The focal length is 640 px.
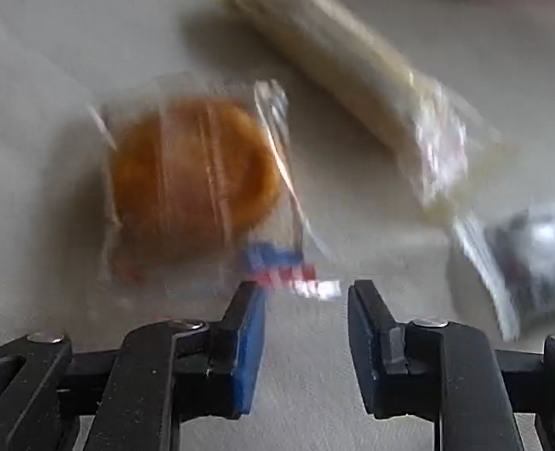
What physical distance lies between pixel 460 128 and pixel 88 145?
134 millimetres

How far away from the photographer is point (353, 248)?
212mm

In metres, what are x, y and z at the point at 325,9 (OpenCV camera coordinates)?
(0.019, -0.084, 0.239)

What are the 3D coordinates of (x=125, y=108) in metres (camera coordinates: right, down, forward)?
(-0.055, -0.041, 0.223)

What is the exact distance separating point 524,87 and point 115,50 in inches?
7.07

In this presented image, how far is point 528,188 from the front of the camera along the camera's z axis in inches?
9.46

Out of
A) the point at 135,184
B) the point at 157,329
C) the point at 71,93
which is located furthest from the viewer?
the point at 71,93

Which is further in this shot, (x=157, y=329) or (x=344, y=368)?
(x=344, y=368)

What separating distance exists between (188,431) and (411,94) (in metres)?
0.14

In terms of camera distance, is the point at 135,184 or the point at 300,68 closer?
the point at 135,184

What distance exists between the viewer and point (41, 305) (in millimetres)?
181

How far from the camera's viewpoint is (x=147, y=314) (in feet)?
0.61

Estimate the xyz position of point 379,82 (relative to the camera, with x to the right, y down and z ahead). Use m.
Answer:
(0.037, -0.052, 0.225)

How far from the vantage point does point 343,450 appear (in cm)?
17.7

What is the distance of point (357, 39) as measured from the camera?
233 millimetres

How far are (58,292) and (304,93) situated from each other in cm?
12.0

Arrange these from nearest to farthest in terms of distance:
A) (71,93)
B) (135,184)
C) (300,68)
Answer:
(135,184), (71,93), (300,68)

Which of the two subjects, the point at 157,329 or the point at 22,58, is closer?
the point at 157,329

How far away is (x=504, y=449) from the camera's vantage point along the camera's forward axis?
69 millimetres

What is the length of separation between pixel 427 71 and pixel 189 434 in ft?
0.58

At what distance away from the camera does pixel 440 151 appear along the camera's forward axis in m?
0.22

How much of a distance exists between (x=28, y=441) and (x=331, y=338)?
128 mm

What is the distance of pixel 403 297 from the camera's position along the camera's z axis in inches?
8.10
